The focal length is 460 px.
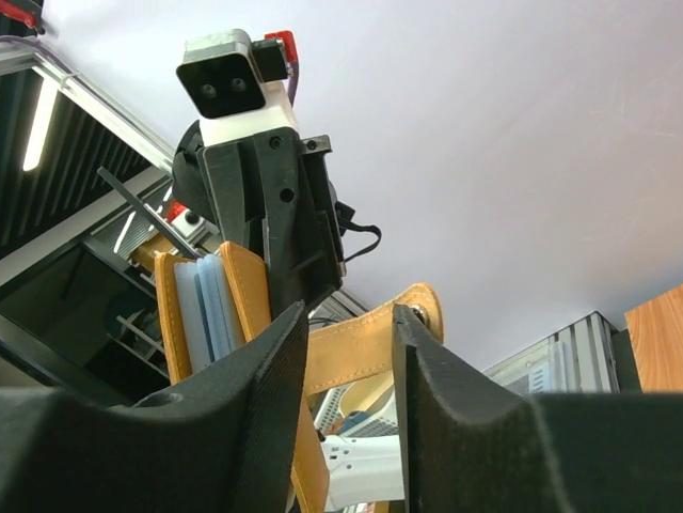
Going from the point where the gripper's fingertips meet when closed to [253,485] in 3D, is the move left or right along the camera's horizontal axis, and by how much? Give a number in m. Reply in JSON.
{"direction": "left", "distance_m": 0.020}

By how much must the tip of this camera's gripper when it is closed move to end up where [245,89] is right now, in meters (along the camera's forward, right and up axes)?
(0.118, -0.058, 0.115)

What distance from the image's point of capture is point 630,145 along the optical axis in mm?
536

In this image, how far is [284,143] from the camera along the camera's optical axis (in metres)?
0.256

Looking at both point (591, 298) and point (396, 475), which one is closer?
point (396, 475)

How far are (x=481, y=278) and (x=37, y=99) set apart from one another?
10.116 ft

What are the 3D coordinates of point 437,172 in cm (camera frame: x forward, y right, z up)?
(64.3, 13.6, 11.9)

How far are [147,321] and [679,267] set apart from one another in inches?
182.07

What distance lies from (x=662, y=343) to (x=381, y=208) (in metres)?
0.415

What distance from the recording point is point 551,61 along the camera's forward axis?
0.519 meters

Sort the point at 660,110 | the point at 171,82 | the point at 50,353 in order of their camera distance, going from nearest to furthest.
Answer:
the point at 660,110 < the point at 171,82 < the point at 50,353

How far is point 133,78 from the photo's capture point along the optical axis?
0.720 m

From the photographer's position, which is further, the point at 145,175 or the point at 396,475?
the point at 145,175

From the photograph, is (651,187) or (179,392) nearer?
(179,392)

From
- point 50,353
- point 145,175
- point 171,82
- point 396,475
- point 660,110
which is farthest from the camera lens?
point 145,175

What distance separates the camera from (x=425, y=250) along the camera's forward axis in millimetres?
722

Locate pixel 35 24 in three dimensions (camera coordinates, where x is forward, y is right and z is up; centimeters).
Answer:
(71.9, -46.3, 35.3)

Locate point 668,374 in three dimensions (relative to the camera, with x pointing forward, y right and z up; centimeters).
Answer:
(50.6, 38.0, -13.7)

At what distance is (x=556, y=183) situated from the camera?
59.4cm

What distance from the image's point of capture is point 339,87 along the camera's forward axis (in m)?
0.623

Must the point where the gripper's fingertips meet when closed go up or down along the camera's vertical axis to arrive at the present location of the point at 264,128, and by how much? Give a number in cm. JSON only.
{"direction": "up", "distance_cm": 9.5}

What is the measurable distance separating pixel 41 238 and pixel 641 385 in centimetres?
447.8

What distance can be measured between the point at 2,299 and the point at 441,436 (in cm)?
461.3

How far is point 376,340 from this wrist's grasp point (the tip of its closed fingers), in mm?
14

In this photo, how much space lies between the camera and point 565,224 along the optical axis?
24.42 inches

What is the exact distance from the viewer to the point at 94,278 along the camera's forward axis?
4.419 m

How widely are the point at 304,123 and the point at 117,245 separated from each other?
424.9 cm
